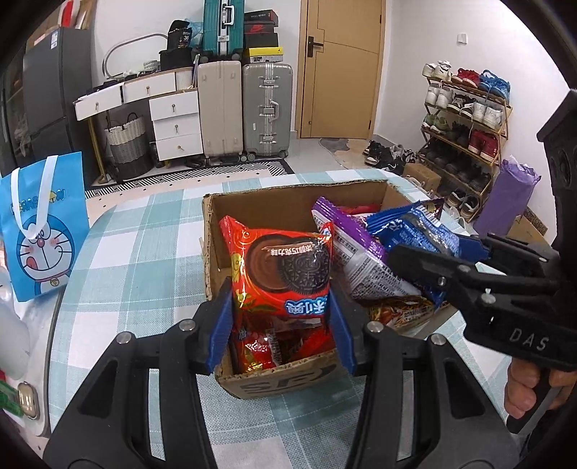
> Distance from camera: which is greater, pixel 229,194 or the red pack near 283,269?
pixel 229,194
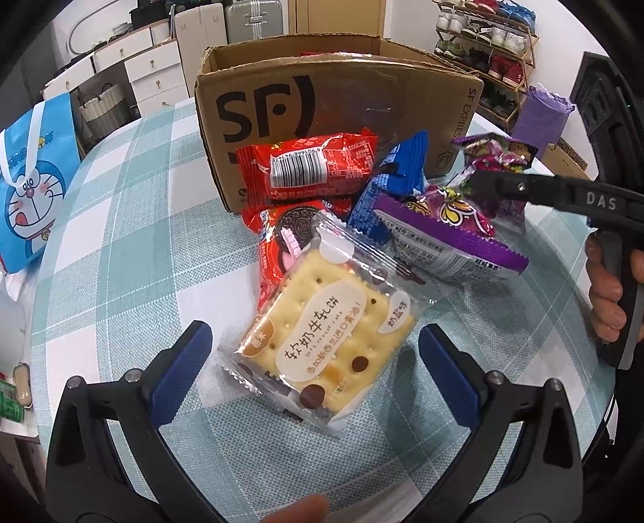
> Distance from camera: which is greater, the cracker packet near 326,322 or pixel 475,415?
cracker packet near 326,322
